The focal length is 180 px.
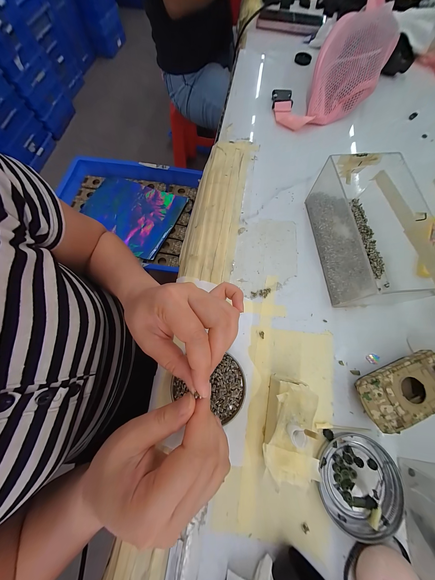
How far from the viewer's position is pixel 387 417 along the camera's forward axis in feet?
0.595

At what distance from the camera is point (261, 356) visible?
0.218 metres

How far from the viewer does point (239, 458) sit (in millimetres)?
187

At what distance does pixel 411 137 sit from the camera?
34.0 centimetres

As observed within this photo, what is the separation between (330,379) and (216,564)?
19.8cm

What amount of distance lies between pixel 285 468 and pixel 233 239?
0.255 metres

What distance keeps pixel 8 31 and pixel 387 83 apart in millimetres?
1928

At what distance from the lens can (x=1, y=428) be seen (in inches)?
5.65

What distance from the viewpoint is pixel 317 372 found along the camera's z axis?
0.698ft

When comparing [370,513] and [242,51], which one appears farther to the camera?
[242,51]

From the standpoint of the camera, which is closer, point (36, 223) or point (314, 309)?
point (36, 223)

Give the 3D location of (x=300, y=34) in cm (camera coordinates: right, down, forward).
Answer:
(19.9, -61.0, 43.6)

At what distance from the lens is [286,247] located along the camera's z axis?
265mm

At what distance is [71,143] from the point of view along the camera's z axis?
1.416 metres

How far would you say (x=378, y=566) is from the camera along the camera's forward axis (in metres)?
0.151

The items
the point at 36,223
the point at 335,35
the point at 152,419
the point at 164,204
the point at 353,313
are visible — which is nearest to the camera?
the point at 152,419

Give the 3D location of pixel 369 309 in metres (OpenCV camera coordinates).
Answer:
(0.193, 0.025, 0.233)

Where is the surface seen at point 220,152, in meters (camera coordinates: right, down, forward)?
(0.005, -0.241, 0.320)

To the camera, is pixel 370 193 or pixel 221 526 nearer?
pixel 221 526

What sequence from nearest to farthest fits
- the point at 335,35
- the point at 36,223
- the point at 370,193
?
1. the point at 36,223
2. the point at 370,193
3. the point at 335,35

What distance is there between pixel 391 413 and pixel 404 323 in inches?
4.23

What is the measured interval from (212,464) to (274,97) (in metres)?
0.563

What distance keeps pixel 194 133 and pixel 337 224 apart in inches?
53.26
